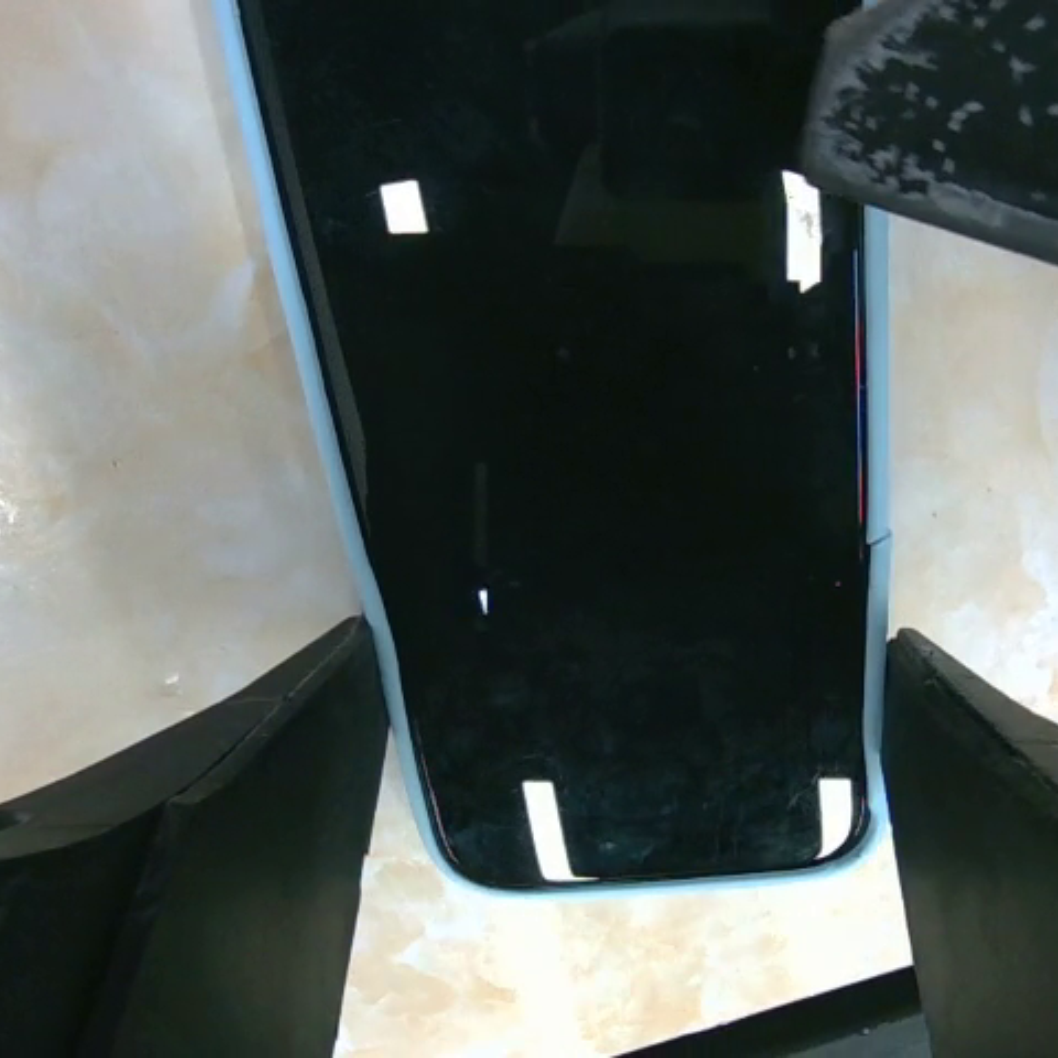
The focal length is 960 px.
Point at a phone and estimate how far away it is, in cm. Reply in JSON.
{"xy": [576, 274], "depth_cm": 11.7}
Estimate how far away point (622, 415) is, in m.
0.12
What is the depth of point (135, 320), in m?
0.13
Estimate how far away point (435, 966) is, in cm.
18.4
